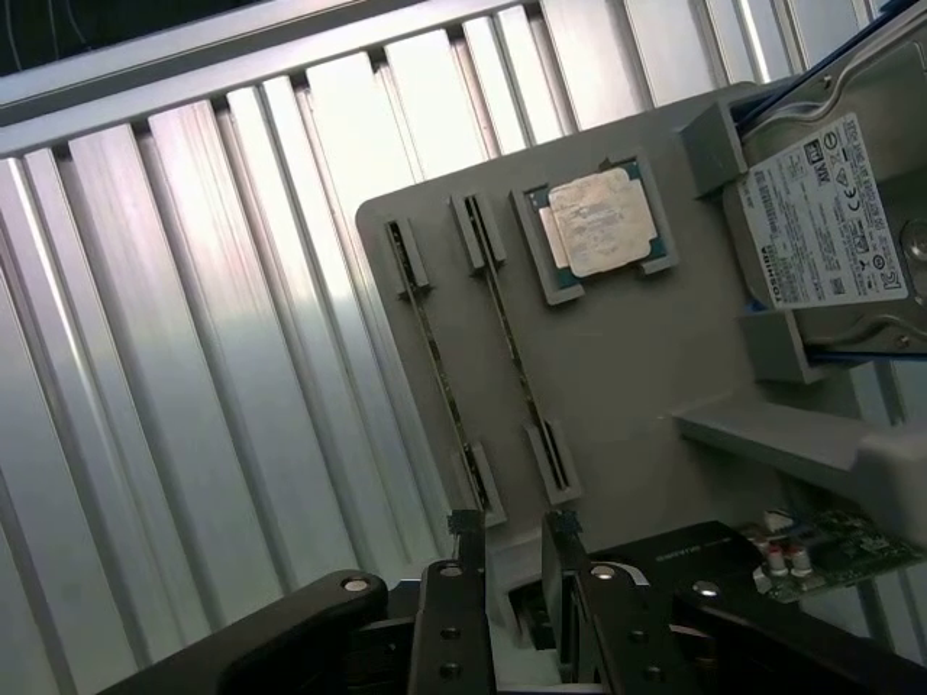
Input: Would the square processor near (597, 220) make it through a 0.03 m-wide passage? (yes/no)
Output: No
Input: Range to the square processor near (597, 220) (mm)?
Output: 259 mm
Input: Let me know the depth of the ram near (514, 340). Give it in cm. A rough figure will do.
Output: 26 cm
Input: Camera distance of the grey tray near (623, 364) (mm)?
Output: 273 mm
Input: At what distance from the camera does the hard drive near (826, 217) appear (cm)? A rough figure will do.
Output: 20 cm
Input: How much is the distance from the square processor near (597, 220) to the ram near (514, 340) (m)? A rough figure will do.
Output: 0.07 m
